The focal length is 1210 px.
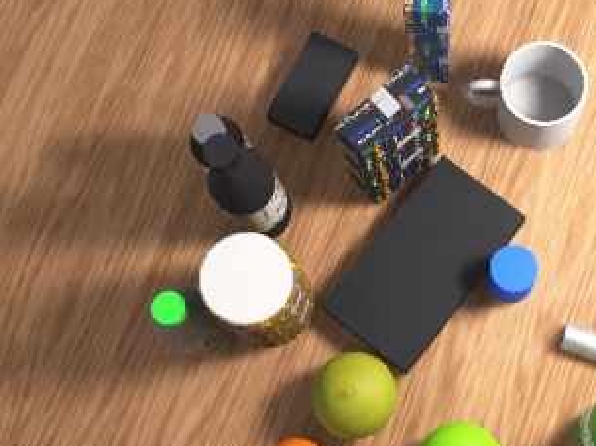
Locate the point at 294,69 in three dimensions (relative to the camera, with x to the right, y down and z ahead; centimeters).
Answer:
(-0.4, -15.7, 124.5)

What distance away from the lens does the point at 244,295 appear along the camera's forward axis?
1070 millimetres

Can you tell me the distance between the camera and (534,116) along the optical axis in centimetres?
122.5

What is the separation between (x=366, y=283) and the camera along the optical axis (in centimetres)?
118.2

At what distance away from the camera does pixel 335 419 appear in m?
1.124

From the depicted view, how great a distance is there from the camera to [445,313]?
116.6 cm

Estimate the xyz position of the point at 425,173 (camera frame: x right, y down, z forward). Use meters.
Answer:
(0.130, -0.050, 1.231)

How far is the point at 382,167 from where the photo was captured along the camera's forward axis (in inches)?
44.15

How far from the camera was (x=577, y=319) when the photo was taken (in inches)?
46.42

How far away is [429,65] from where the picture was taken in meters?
1.204

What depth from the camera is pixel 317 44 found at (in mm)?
1247

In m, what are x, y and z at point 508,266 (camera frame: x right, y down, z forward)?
(0.197, 0.041, 1.127)
